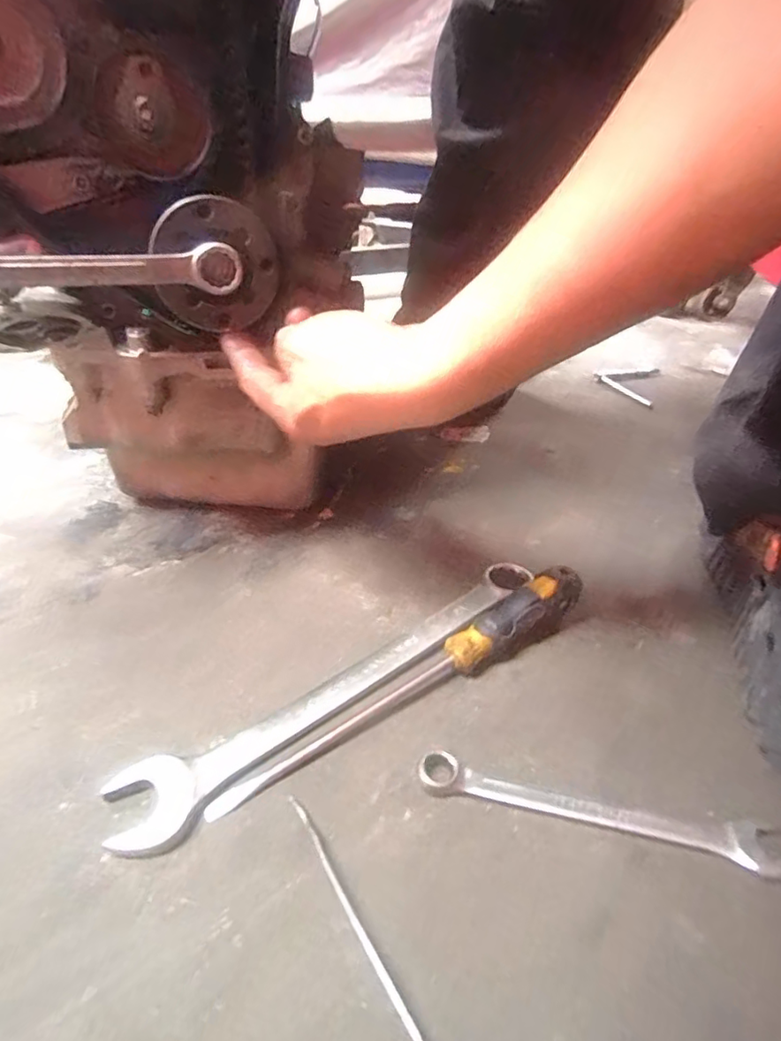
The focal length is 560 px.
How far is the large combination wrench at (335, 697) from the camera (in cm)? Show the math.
Edges: (107, 800), (528, 569)
Actual span across the view ≈ 27.8 cm
Span in the image = √((528 − 107)² + (800 − 569)²) = 480 px
Distance from the camera = focal length × actual span ÷ span in the image = 560 × 27.8 ÷ 480 = 32.4 cm
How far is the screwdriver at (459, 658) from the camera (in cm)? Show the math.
Edges: (214, 821), (573, 572)
Actual span across the view ≈ 24.7 cm
Span in the image = √((573 − 214)² + (821 − 572)²) = 437 px
Distance from the camera = focal length × actual span ÷ span in the image = 560 × 24.7 ÷ 437 = 31.7 cm
